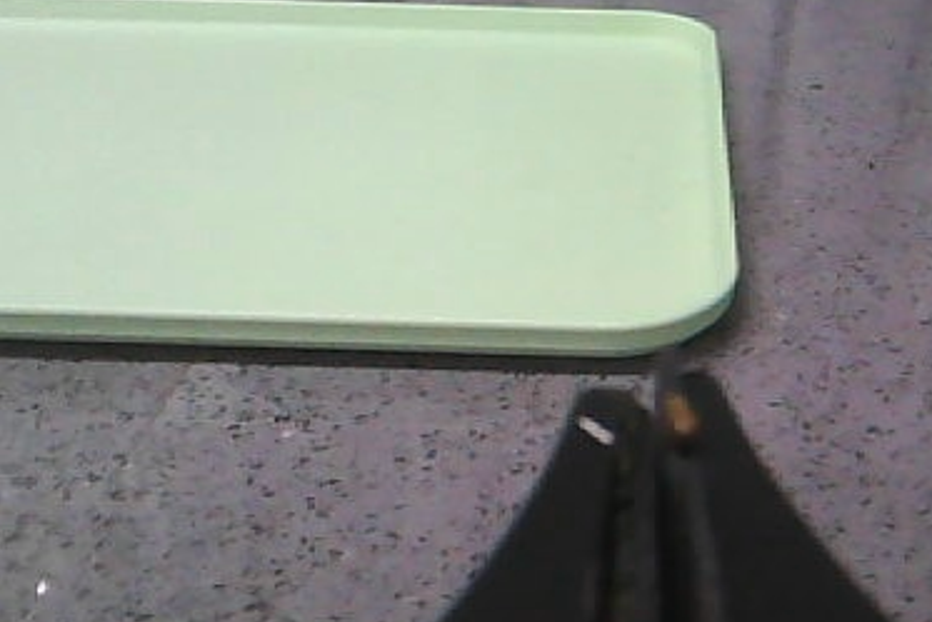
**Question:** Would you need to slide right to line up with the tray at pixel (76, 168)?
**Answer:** no

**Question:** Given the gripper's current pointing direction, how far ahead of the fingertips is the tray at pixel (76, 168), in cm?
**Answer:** 27.4

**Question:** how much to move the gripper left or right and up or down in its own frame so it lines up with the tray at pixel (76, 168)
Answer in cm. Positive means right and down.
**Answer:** -18.4, 7.9

